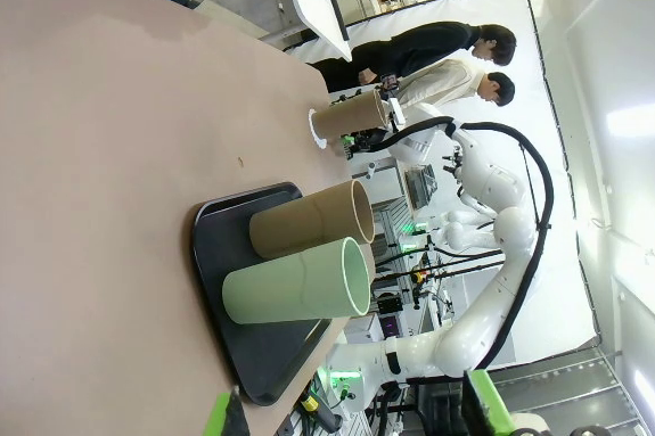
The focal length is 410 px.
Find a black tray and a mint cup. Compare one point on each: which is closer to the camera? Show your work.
Black tray: at (264, 353), depth ≈ 52.4 cm
Mint cup: at (314, 282), depth ≈ 40.7 cm
Compare the depths: 40.7 < 52.4
Closer: mint cup
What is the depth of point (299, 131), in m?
0.869
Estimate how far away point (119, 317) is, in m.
0.304
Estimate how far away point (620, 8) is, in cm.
258.5
